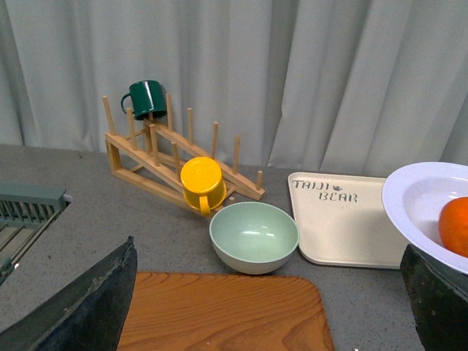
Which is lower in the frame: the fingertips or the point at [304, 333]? In the frame, the point at [304, 333] appears lower than the fingertips.
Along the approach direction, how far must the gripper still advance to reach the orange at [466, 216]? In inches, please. 10.4 in more.
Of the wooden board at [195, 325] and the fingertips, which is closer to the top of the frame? The fingertips are closer to the top edge than the wooden board at [195, 325].
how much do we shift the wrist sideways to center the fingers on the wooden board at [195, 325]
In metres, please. 0.061 m to the left, more or less.
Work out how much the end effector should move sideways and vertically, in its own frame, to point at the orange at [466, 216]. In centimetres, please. It's 29.1 cm to the right and 16.3 cm down.
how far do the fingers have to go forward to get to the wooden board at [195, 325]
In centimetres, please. About 18.0 cm.
